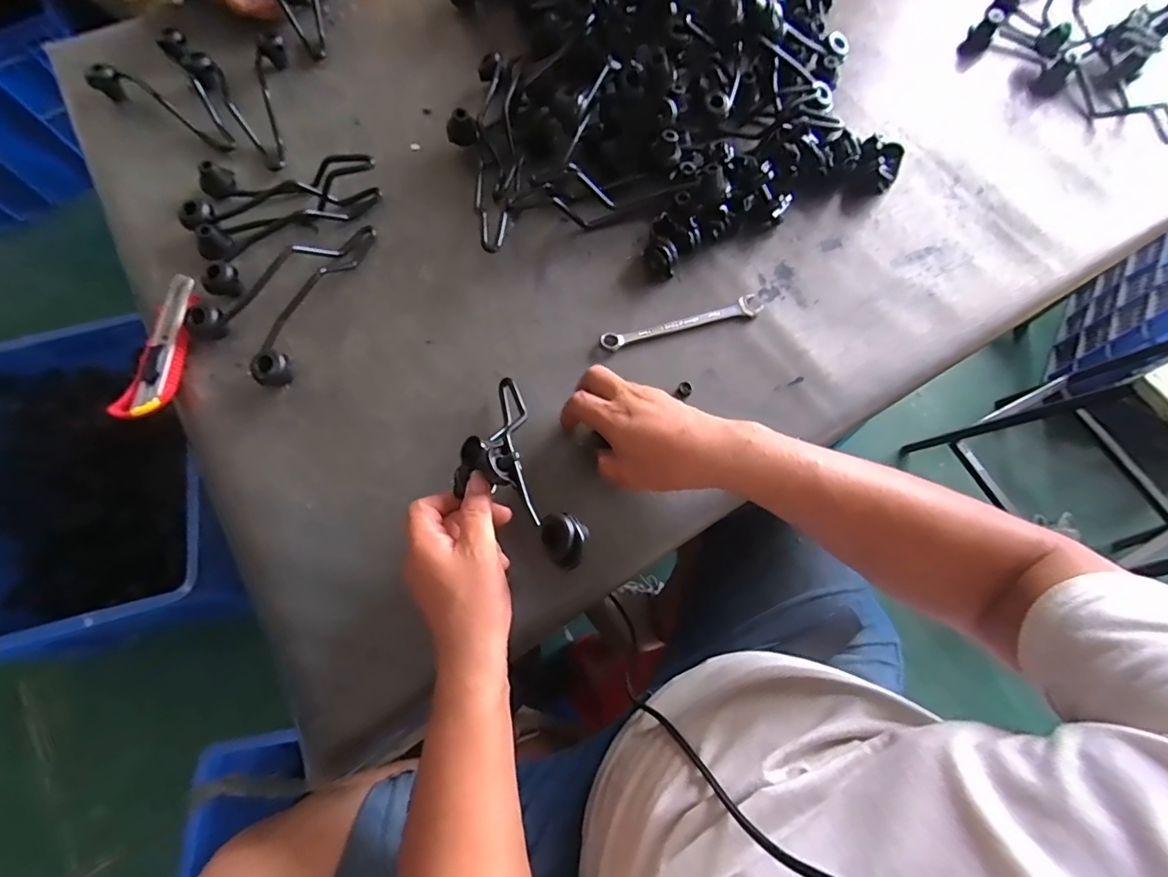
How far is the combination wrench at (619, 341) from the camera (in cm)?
51.9
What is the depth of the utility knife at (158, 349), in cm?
49.1
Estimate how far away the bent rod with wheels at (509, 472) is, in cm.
40.6
